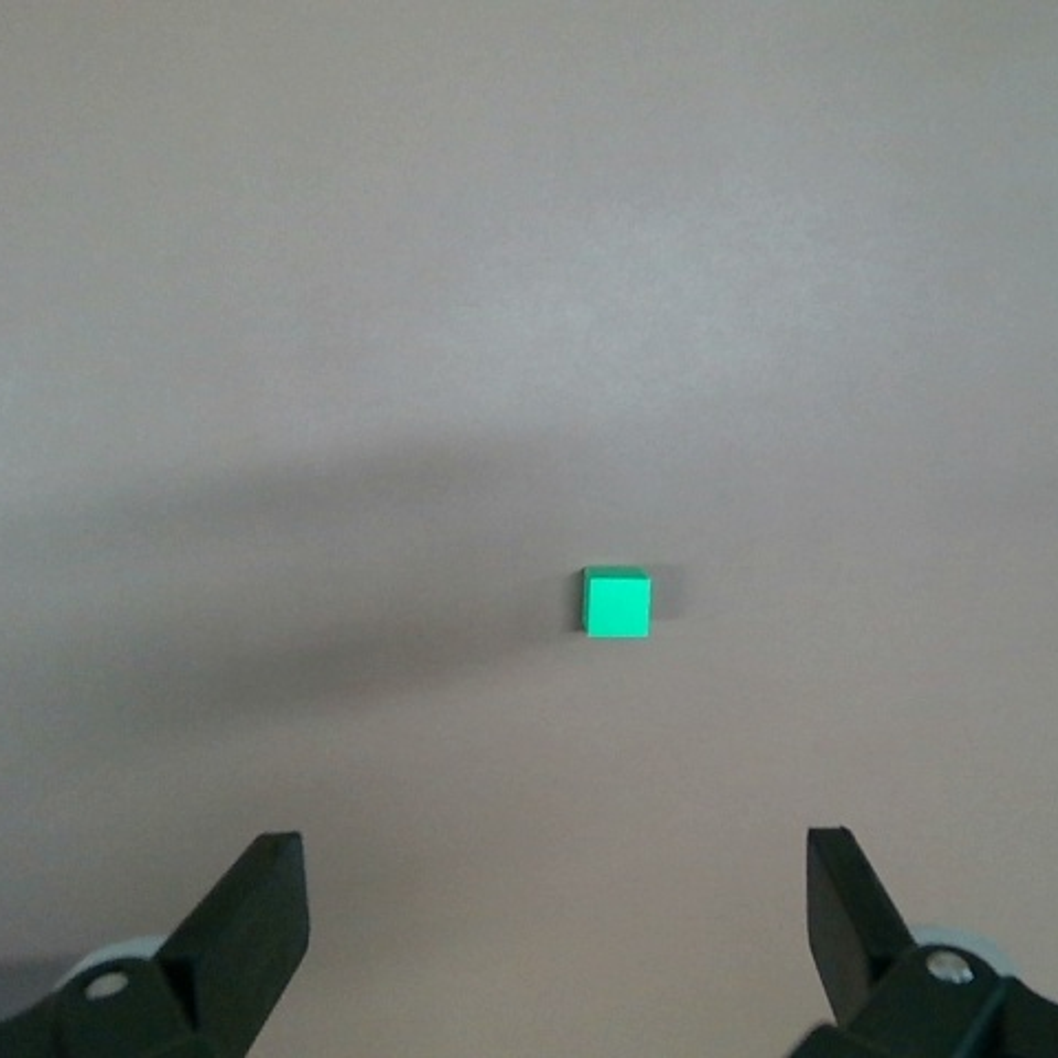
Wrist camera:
Input: width of the green cube?
A: 1.3cm
B: 3.7cm
C: 2.2cm
Output: B
Input: Where along the depth axis is the green cube, counting from the camera?
A: 28.8cm
B: 9.7cm
C: 16.8cm
D: 49.6cm
Output: D
